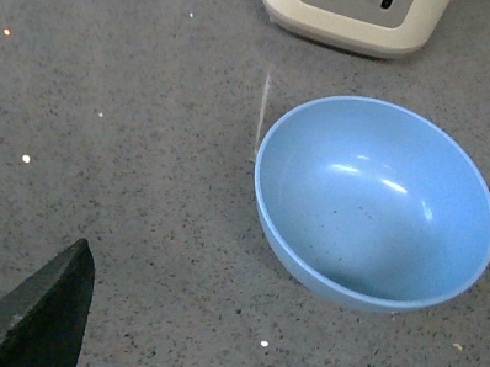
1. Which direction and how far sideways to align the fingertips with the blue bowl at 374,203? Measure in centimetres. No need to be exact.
8 centimetres to the right
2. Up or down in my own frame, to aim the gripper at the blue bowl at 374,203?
down
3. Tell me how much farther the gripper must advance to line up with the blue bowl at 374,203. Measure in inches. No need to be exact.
approx. 7 inches
